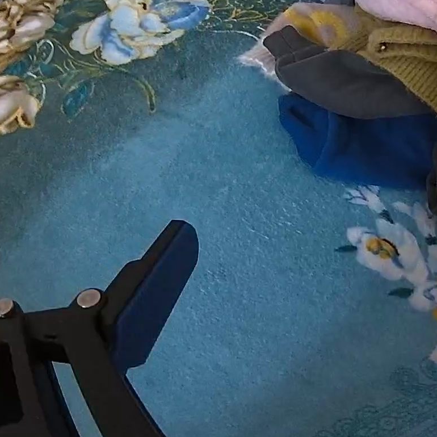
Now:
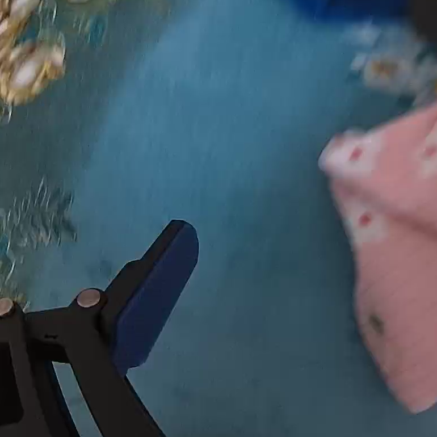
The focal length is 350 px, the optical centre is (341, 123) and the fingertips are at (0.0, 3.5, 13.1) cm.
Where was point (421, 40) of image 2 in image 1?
[433, 224]
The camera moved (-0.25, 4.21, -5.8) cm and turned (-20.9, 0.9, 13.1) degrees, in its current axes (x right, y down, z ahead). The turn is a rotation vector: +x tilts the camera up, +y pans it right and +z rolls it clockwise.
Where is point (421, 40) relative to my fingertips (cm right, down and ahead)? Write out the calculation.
Same point in image 1: (433, 224)
Lens distortion: too large to triangulate
Depth ≈ 35.3 cm
Right of the camera ≈ 8.4 cm
Down from the camera ≈ -8.7 cm
From the fingertips = (right, down, depth) - fingertips = (8.4, -8.7, 35.3) - (0.0, 3.5, 13.1) = (8.4, -12.2, 22.2) cm
Between the fingers? no
